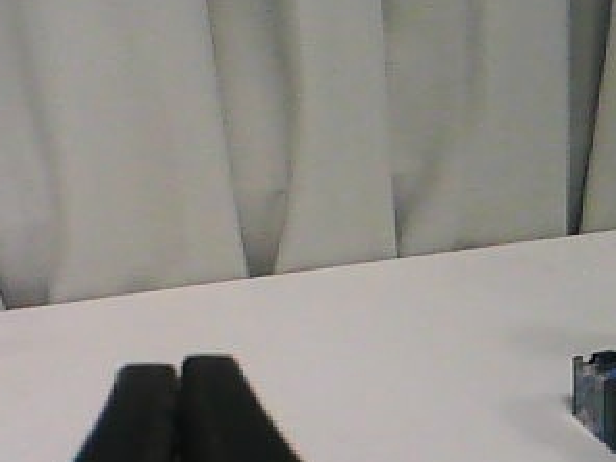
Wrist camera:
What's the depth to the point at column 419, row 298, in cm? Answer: About 66.1 cm
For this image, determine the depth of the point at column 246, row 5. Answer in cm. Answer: About 62.2 cm
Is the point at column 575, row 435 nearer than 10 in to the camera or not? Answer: Nope
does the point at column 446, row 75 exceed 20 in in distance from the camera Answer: Yep
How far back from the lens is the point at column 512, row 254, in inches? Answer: About 27.9 in
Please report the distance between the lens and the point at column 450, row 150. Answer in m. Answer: About 0.684 m
